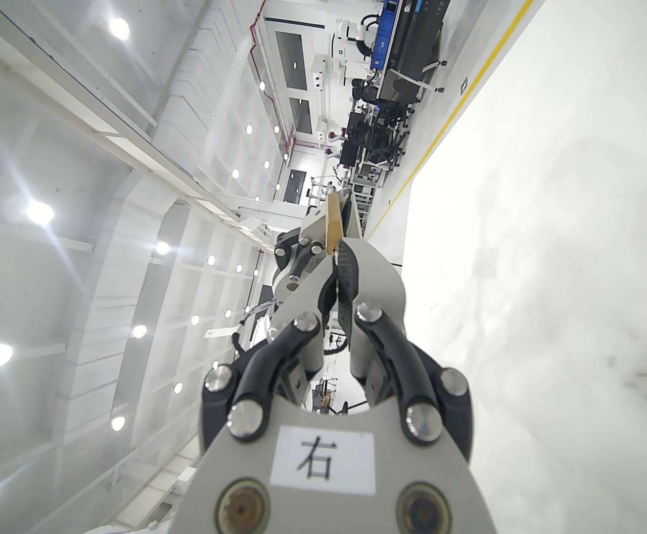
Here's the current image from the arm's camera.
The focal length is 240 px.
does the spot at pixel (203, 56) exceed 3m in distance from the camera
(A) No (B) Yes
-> (B) Yes
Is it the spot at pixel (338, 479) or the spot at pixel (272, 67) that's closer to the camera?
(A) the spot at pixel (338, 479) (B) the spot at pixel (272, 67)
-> (A) the spot at pixel (338, 479)
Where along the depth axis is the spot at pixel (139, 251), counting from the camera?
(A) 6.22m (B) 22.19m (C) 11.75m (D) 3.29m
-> (D) 3.29m
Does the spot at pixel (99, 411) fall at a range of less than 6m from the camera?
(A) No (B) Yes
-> (B) Yes
